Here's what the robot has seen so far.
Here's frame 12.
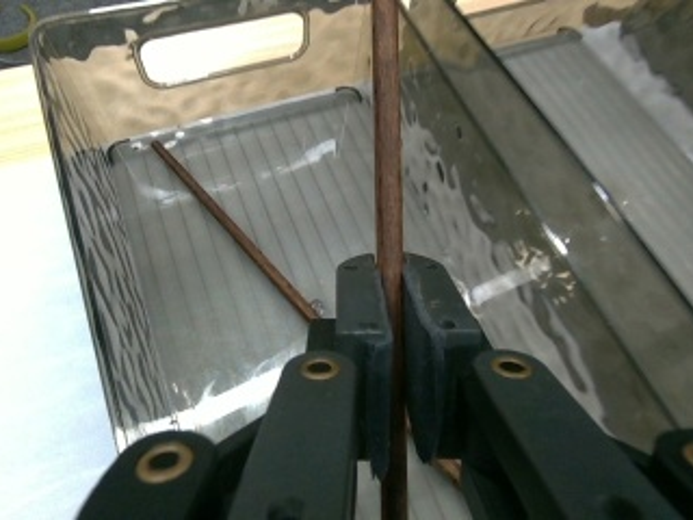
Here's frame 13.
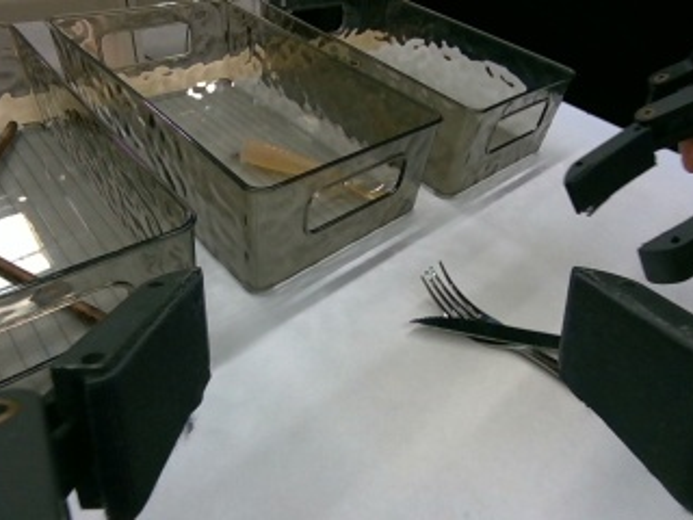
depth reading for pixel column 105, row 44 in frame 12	0.21 m
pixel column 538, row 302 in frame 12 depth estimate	0.18 m
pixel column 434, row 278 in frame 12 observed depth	0.10 m
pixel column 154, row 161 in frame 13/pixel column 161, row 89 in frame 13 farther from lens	Pixel column 161, row 89 in frame 13
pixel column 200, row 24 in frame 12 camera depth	0.22 m
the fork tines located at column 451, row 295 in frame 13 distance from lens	0.29 m
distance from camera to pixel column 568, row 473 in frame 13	0.22 m
